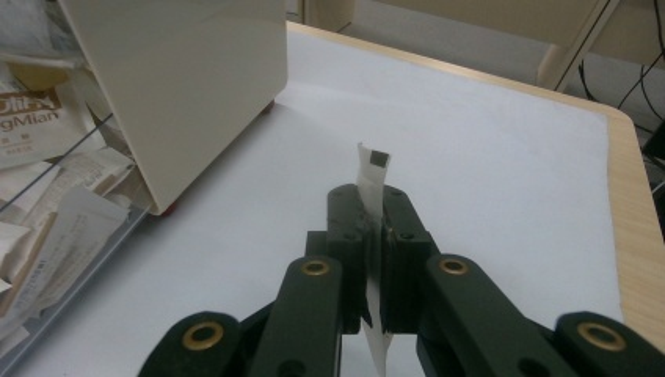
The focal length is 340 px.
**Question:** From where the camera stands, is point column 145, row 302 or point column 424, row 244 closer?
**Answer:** point column 424, row 244

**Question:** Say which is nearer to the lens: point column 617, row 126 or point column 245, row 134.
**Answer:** point column 245, row 134

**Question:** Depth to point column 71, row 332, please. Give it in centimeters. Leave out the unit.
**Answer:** 15.8

